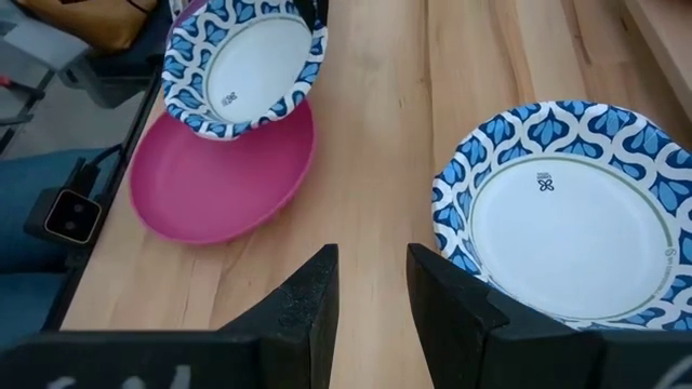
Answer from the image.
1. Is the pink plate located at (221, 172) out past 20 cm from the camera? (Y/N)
Y.
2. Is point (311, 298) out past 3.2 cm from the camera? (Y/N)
Y.
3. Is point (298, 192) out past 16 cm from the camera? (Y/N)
Y.
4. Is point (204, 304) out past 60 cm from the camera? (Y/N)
N.
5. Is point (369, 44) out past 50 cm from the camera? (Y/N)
N.
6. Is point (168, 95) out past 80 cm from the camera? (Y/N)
N.
